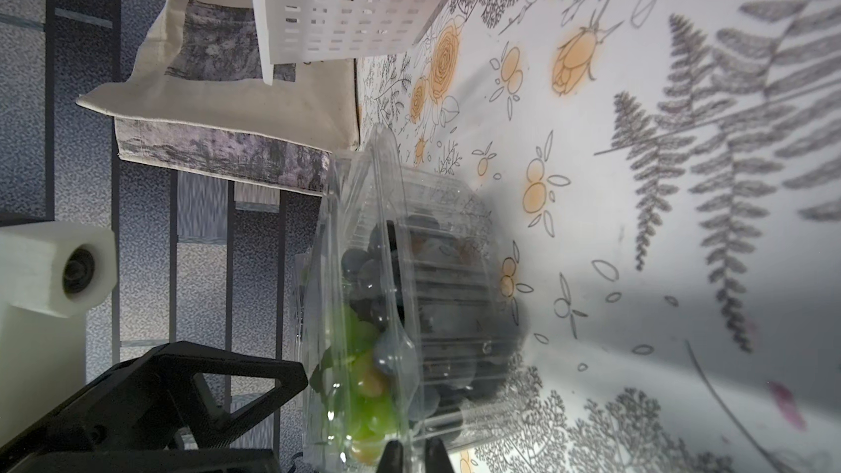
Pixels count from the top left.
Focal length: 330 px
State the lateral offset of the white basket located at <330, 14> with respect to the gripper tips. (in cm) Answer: 4.7 to the left
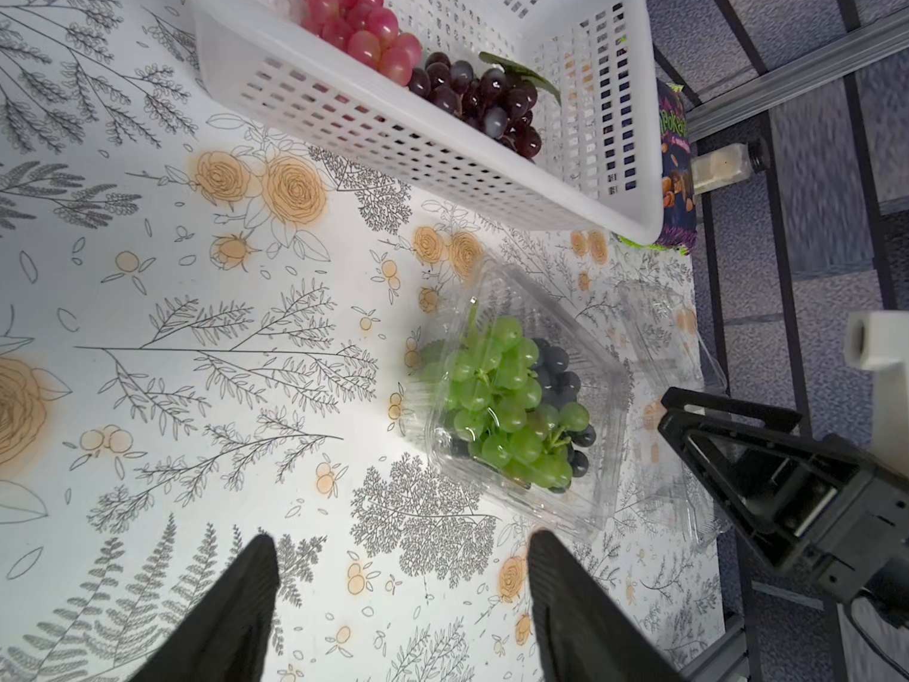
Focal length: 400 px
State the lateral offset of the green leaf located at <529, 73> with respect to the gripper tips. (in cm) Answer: 10.0 to the right
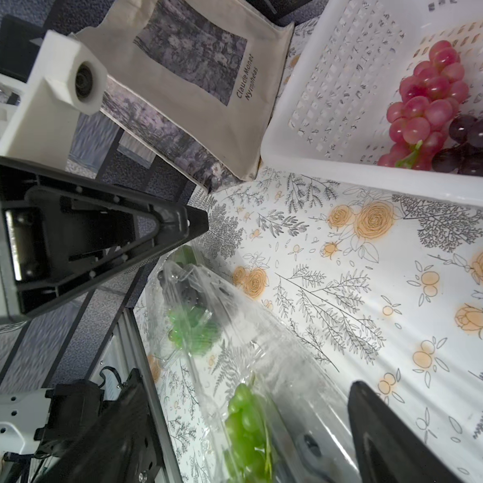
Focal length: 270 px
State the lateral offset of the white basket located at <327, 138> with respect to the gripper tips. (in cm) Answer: 9.2 to the right
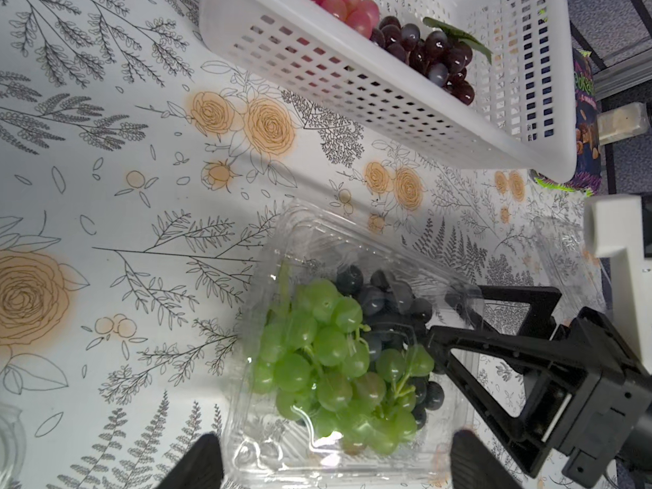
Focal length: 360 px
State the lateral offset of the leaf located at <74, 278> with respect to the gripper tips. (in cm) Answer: 13.1 to the left
